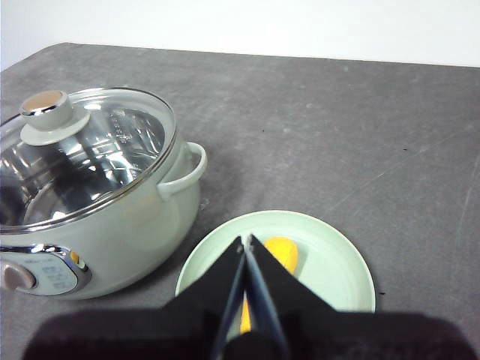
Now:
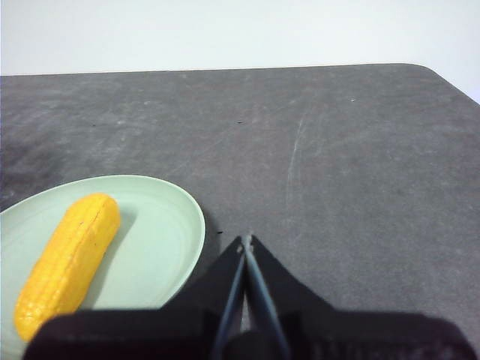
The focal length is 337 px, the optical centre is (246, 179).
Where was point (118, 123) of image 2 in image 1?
[284, 131]
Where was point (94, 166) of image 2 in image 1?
[267, 184]
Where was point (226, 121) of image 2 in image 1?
[390, 146]
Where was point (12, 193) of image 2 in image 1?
[207, 202]
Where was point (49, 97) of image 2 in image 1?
[222, 86]
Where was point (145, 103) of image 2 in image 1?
[308, 106]
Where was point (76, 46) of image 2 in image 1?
[246, 28]
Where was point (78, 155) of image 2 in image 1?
[253, 167]
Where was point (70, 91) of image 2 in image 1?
[238, 80]
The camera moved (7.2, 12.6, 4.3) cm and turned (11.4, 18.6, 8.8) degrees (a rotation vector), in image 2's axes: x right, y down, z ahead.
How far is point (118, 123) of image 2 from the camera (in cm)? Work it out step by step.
In image 1: (284, 131)
Lens distortion: small
Without the rotation = (284, 131) rotated by (-11.4, -18.6, -8.8) degrees = (171, 202)
Parallax in y = 202 - 123 = 79 px
Pixels from centre = 202 - 179 = 23 px
Depth = (focal length * move down - pixels from centre * move ahead) / parallax = (337 * 12.6 - 23 * 4.3) / 79 = (4246.2 - 98.9) / 79 = 4147.3 / 79 = 52.5 cm
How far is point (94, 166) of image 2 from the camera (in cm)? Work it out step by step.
In image 1: (267, 184)
Lens distortion: small
Without the rotation = (267, 184) rotated by (-11.4, -18.6, -8.8) degrees = (161, 259)
Parallax in y = 259 - 166 = 93 px
Pixels from centre = 259 - 179 = 80 px
Depth = (focal length * move down - pixels from centre * move ahead) / parallax = (337 * 12.6 - 80 * 4.3) / 93 = (4246.2 - 344) / 93 = 3902.2 / 93 = 42.0 cm
